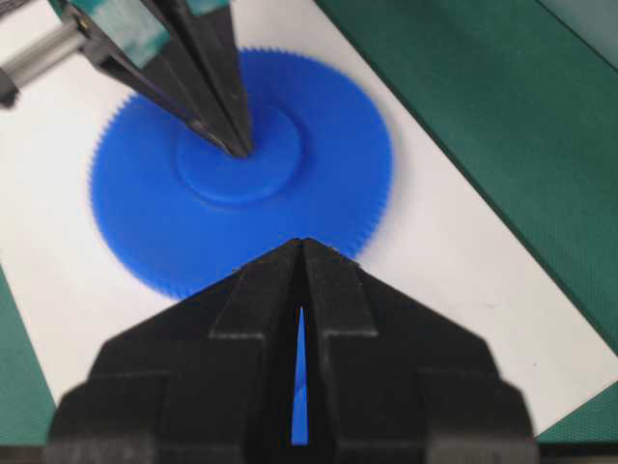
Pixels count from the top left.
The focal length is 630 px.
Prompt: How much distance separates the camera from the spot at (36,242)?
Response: The camera is 33.7 cm from the spot at (36,242).

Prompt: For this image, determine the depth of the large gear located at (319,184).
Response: Looks like 31.2 cm.

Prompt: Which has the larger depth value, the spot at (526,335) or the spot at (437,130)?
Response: I'd go with the spot at (437,130).

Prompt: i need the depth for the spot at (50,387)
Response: Looks like 29.9 cm.

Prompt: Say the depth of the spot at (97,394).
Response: It's about 7.4 cm away.

